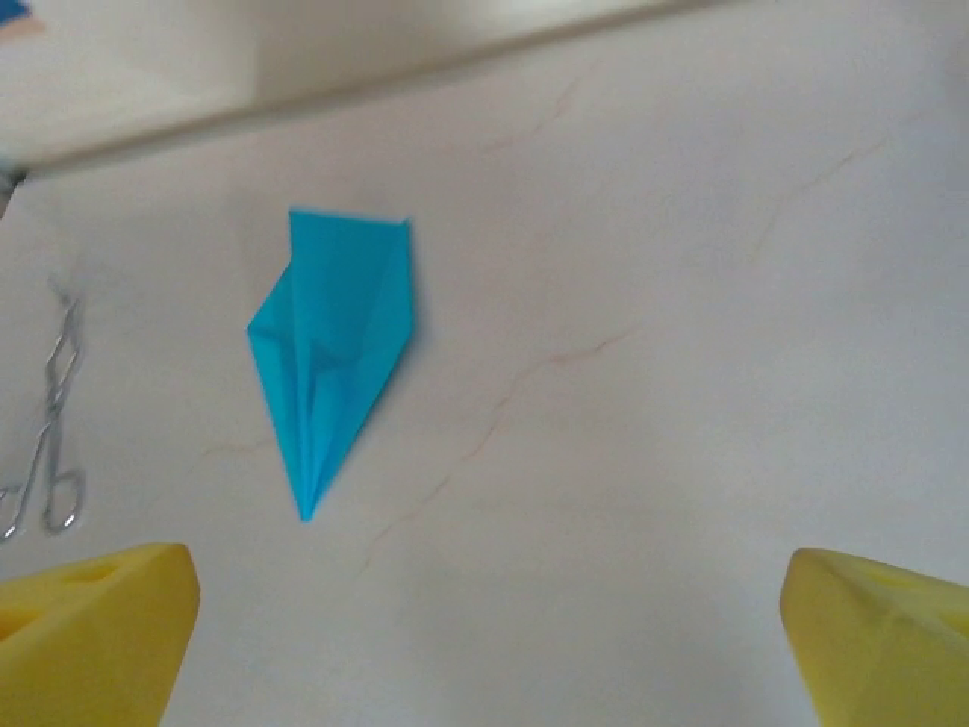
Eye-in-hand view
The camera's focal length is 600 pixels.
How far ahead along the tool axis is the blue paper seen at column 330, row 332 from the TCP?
0.275 m
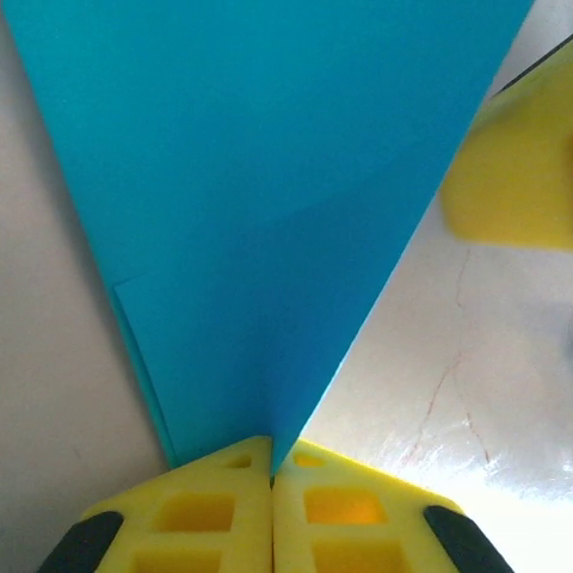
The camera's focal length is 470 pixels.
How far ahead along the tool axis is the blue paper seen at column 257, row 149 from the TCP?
0.027 m
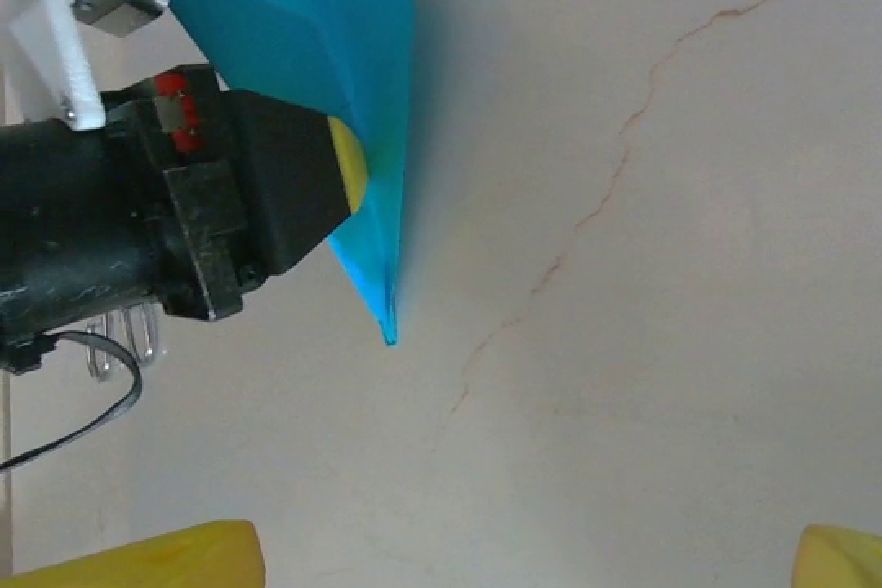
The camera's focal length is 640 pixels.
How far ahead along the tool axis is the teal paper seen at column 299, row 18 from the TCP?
0.180 m
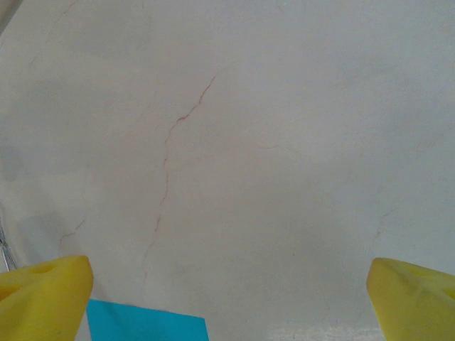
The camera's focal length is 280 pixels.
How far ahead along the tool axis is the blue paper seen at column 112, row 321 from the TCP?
0.138 m
